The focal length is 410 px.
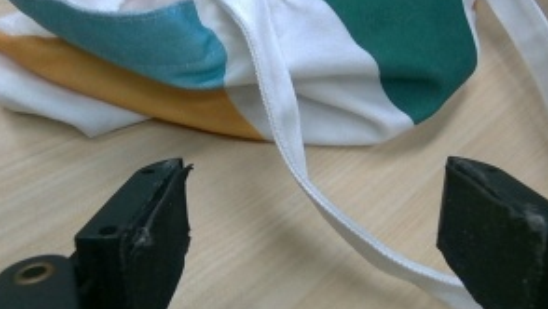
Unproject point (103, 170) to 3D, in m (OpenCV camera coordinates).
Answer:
(-0.072, 0.007, 0.172)

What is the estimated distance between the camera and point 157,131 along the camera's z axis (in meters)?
0.190

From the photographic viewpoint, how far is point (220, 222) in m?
0.167

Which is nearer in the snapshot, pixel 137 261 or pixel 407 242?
pixel 137 261

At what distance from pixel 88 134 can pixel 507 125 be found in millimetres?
234

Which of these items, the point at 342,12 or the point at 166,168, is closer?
the point at 166,168

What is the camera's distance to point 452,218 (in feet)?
0.304

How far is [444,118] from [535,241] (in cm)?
18.0

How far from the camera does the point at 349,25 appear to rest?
0.178 meters

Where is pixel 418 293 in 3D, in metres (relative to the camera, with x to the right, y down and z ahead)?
(0.059, 0.057, 0.164)

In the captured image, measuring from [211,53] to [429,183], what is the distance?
0.404 ft

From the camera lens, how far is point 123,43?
5.92 inches

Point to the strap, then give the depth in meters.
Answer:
(327, 211), 0.143 meters

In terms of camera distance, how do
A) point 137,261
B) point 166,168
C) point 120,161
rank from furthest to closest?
point 120,161
point 166,168
point 137,261

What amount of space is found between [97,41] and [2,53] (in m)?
0.060

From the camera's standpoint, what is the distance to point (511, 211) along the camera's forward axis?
73 mm

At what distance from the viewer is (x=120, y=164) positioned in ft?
0.576

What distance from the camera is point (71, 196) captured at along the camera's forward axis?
162mm
